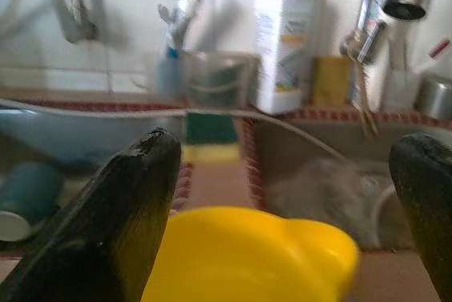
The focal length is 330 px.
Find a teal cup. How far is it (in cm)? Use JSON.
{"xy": [30, 188], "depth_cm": 45.3}
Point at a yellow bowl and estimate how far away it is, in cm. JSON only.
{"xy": [239, 266], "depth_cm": 19.5}
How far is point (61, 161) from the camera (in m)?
0.538
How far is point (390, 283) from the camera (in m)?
0.226
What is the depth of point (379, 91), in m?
0.571
